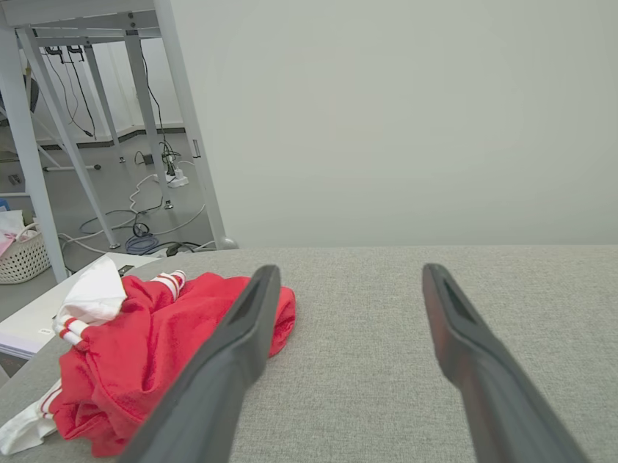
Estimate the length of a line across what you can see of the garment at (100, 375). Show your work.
Physical size ≈ 16.3 cm
Endpoints: (58, 430), (178, 274)
Size in pixels = √((178 − 58)² + (430 − 274)²) = 197 px
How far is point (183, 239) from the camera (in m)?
1.359
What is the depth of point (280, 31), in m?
0.561
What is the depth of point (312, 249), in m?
0.492
